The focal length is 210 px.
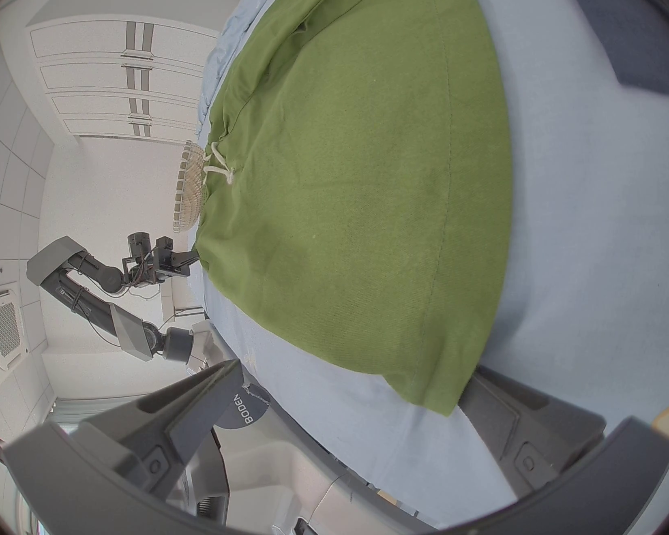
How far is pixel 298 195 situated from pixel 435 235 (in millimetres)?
93

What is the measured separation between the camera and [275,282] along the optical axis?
137mm

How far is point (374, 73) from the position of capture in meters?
0.08

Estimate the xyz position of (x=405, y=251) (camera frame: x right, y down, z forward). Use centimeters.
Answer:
(2.9, -0.6, 8.2)

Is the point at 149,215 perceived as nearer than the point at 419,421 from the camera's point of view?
No

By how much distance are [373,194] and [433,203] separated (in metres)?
0.03

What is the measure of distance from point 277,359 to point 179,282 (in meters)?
3.41

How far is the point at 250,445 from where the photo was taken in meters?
0.17

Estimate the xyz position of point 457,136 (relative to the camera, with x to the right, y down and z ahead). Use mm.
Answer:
(45, -47, 61)

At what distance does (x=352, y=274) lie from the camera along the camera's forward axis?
4.02 inches

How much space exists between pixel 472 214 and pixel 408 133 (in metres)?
0.04

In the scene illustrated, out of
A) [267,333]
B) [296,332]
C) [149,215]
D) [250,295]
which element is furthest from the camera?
[149,215]

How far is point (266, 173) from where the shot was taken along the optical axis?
0.16 metres

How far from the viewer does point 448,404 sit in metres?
0.07

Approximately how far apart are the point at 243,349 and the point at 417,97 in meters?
0.30

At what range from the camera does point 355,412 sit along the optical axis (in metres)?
0.11

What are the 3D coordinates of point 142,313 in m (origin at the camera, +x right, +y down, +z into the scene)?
(-2.529, 0.635, 2.137)

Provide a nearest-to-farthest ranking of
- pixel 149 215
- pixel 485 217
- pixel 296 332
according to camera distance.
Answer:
pixel 485 217
pixel 296 332
pixel 149 215

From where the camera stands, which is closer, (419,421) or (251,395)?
(419,421)

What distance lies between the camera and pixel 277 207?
15.1 centimetres

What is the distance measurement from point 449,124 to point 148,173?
3.61 metres

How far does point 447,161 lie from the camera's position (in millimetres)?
66

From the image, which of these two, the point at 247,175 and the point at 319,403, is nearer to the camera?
the point at 319,403
